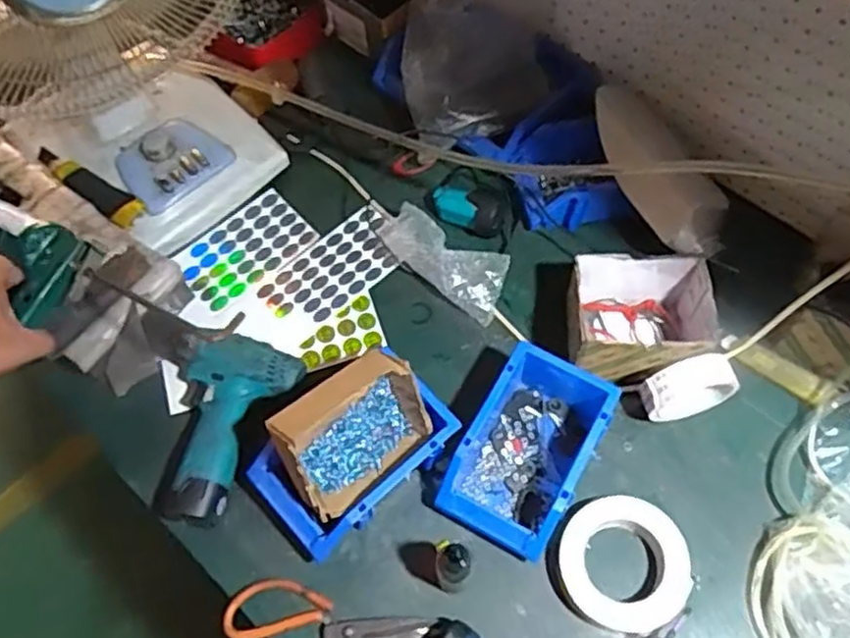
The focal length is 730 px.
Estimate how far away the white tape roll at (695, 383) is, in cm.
76.7
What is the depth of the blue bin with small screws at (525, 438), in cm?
73.4
